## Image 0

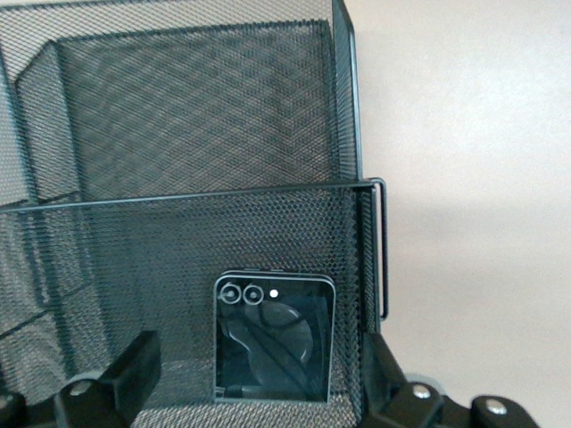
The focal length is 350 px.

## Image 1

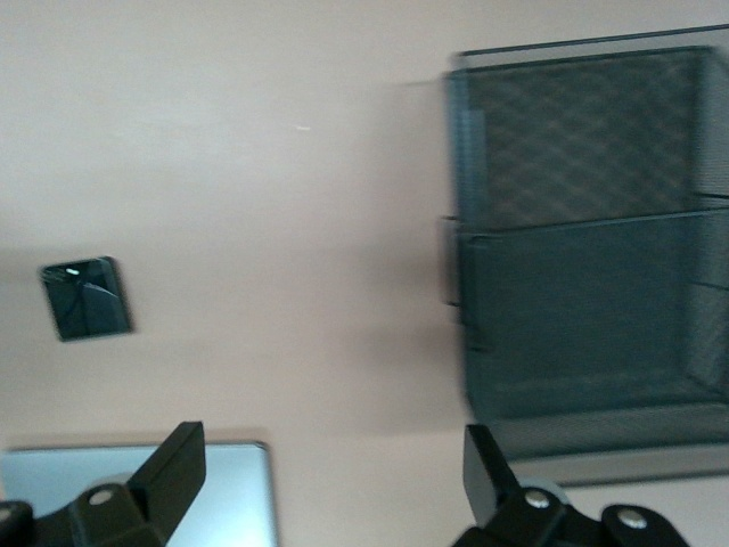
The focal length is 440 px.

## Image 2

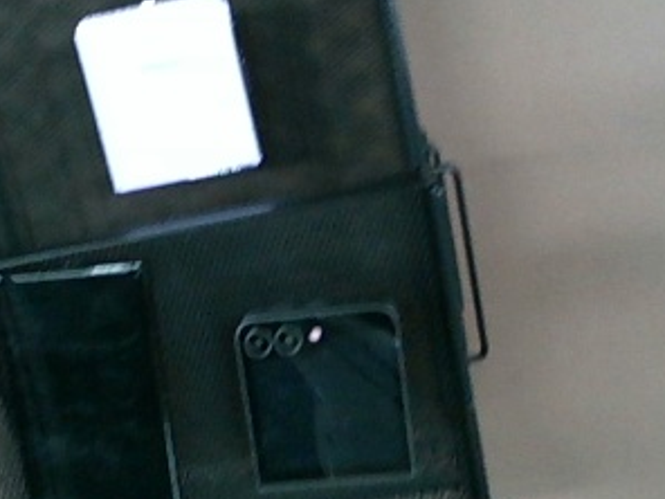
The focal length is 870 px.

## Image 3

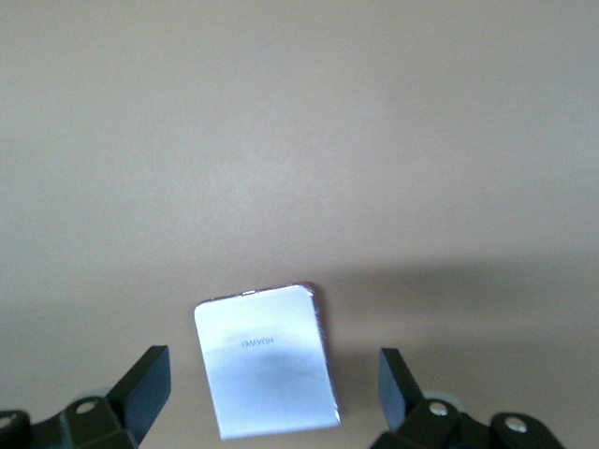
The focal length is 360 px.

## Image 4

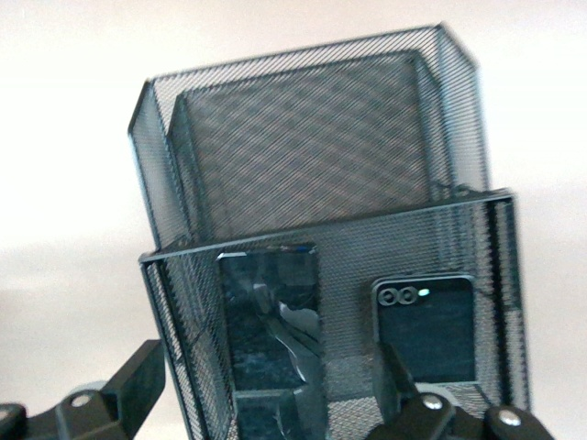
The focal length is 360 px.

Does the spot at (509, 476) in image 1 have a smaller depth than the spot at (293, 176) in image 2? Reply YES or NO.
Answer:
YES
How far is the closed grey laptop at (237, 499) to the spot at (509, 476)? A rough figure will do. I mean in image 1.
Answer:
475 millimetres
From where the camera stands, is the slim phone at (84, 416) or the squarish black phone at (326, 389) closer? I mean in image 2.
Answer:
the squarish black phone
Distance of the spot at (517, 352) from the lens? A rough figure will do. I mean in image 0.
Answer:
361 millimetres
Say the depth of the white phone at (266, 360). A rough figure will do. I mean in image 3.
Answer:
218 millimetres
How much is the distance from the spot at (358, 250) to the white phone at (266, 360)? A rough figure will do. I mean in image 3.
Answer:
88 millimetres
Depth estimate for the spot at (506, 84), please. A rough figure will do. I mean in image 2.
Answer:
488 millimetres
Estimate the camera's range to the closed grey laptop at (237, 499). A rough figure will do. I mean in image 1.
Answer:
503 millimetres
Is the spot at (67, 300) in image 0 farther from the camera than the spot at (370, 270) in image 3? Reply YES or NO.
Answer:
YES
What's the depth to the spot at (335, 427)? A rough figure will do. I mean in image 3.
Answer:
225 millimetres
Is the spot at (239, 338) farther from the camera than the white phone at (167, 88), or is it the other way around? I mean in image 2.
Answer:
the white phone at (167, 88)
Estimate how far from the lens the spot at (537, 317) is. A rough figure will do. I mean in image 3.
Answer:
211 millimetres
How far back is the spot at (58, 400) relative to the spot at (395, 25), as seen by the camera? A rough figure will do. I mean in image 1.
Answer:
86 millimetres
